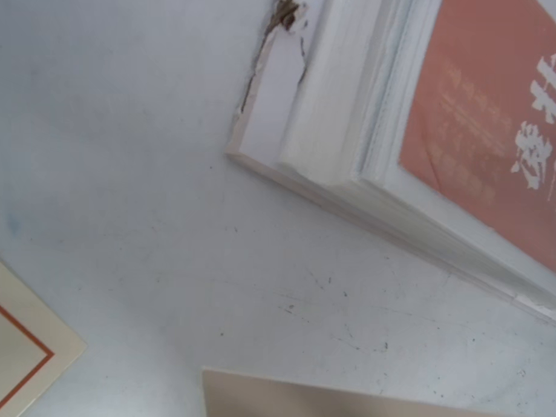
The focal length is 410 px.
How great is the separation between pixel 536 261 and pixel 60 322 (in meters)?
0.210

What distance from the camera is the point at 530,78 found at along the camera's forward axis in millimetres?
205

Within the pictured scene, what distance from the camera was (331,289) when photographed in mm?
174

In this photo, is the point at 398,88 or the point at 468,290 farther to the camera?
the point at 468,290

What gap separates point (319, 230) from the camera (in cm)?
17.1

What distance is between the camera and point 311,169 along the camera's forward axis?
157mm

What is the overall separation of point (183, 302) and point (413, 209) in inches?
3.72

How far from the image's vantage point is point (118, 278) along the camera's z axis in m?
0.128

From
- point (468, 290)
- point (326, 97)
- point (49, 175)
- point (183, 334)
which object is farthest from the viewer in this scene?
point (468, 290)

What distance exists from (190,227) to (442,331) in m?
0.143

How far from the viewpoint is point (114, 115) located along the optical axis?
129 mm

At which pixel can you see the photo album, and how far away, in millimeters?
[323,108], 160 millimeters

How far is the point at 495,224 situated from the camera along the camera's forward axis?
19.0 cm

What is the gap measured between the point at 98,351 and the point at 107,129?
6.7 centimetres

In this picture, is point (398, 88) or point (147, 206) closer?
point (147, 206)

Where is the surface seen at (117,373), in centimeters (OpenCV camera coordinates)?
(-5.4, 5.2, 12.6)

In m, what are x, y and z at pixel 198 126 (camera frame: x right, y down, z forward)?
(-0.028, -0.026, 0.144)

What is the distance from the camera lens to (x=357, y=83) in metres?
0.165
